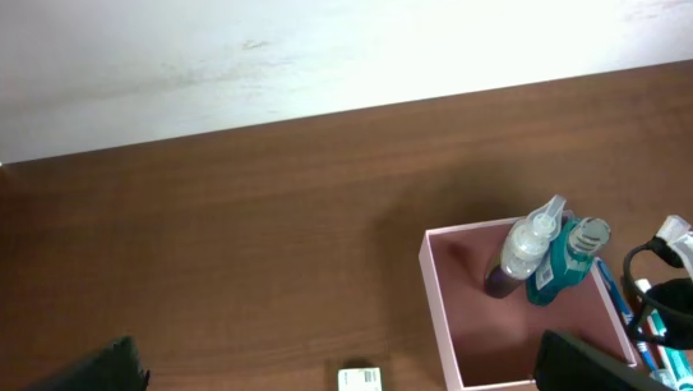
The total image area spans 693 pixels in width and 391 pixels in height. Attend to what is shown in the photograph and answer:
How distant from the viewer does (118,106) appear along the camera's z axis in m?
0.679

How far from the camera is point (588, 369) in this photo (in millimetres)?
75

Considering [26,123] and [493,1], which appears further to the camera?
[26,123]

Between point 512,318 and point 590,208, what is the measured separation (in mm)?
221

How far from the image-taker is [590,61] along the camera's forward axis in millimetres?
734

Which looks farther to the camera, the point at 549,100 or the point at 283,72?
the point at 549,100

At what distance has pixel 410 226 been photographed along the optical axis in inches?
25.12

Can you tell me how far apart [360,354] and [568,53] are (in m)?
0.601

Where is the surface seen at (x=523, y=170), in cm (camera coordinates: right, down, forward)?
(28.7, -4.0, 67.3)

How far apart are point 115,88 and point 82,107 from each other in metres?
0.074

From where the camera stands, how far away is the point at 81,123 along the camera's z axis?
0.699 metres

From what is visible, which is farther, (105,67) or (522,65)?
(522,65)

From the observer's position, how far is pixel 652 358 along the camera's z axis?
0.520m

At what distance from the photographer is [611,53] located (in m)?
0.723

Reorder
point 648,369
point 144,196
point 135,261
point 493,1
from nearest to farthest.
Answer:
point 648,369, point 493,1, point 135,261, point 144,196

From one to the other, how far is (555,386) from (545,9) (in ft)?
2.210

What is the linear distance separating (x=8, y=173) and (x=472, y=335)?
0.843 m

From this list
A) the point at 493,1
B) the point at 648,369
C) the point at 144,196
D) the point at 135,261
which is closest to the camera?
the point at 648,369

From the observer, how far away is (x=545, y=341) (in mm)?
92

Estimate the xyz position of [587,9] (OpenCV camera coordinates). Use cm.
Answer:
(36.7, -28.2, 63.5)

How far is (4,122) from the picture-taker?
0.674 metres

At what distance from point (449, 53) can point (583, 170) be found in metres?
0.287

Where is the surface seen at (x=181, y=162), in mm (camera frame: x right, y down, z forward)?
(-290, -57, 730)
